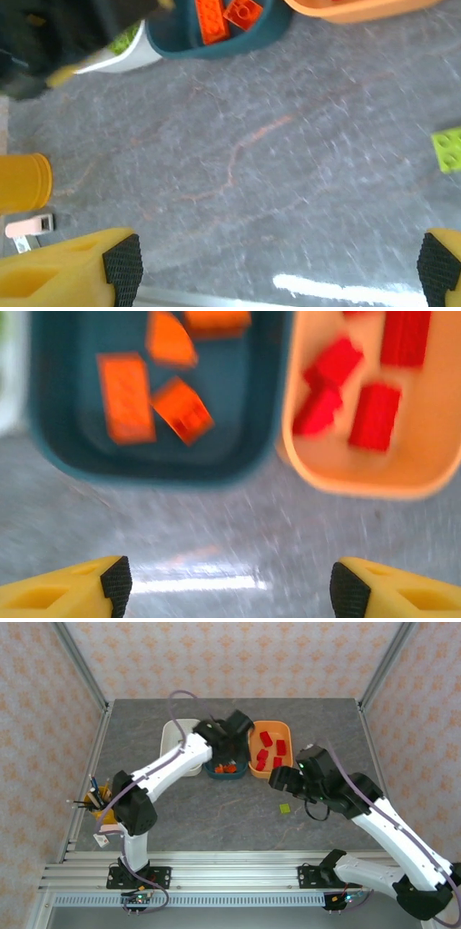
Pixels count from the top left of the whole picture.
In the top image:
(1) Teleop check — nudging the hand 33cm forward, would it still be short of the lime green lego located at (457,148)? Yes or no?
Solution: no
(2) The lime green lego located at (457,148) sits on which side of the fingers, left or right?
Solution: right
